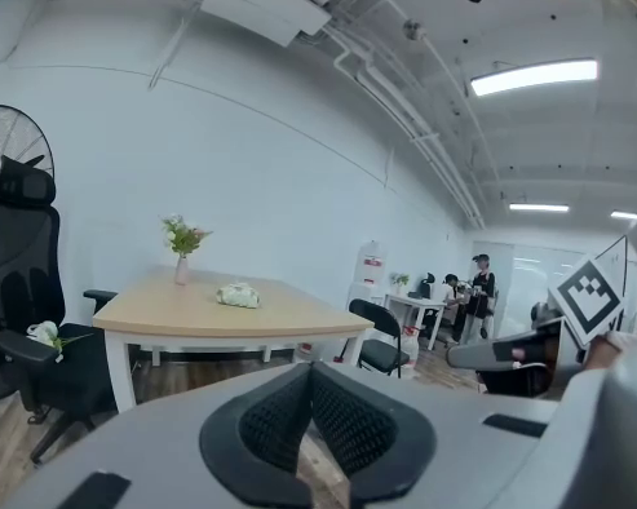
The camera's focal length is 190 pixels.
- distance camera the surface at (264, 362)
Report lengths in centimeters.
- Close to 151.8 cm.
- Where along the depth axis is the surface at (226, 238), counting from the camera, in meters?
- It's 1.379 m away.
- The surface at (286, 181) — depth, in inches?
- Depth: 64.6 in.
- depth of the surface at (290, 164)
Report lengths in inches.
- Estimated at 65.1 in.
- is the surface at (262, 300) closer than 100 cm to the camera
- yep
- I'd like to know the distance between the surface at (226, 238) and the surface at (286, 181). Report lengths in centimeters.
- Around 70.4 cm, point to point.
